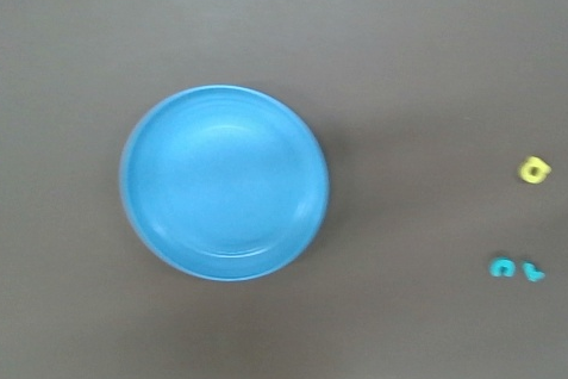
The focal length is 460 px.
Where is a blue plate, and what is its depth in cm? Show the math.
Position in the image: (224, 175)
Edges: (120, 183), (328, 183)
Size in the image = 328 - 120 = 208 px
Physical size ≈ 19.9 cm
Distance = focal length * physical size / size in the image = 460 * 19.9 / 208 = 44.0 cm
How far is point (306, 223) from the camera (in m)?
0.475
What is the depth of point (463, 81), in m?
0.459
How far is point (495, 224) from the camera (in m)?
0.514
